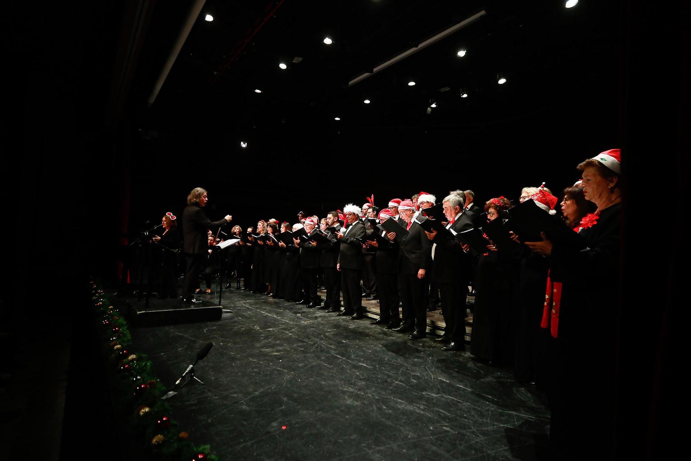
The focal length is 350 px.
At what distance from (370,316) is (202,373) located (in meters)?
3.27

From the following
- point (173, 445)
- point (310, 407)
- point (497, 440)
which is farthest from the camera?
point (310, 407)

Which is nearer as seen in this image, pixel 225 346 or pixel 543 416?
pixel 543 416

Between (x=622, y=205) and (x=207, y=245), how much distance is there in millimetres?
5741

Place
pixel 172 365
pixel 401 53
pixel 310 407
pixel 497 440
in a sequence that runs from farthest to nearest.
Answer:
pixel 401 53
pixel 172 365
pixel 310 407
pixel 497 440

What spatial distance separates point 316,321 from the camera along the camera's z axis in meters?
5.51

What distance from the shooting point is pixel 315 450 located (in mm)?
1996

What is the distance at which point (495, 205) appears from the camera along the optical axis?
3.65 m

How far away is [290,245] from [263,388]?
185 inches

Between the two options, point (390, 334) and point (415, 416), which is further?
point (390, 334)

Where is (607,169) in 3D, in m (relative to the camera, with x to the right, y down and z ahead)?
(1.40, -0.33, 1.87)

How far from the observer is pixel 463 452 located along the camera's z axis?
2012 millimetres

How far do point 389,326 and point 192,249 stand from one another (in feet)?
11.0

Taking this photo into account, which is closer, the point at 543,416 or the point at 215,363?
the point at 543,416

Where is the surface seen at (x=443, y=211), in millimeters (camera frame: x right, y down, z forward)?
(1269, -245, 4503)

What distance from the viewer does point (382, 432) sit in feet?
7.23

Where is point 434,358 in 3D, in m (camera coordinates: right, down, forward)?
(0.95, 1.37, 3.71)

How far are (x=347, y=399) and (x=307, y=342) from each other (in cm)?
167

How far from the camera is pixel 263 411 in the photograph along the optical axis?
8.09ft

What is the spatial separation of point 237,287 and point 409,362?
7542mm

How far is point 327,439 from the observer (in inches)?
83.0

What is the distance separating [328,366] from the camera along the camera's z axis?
3.45 metres

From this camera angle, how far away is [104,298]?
5403 mm
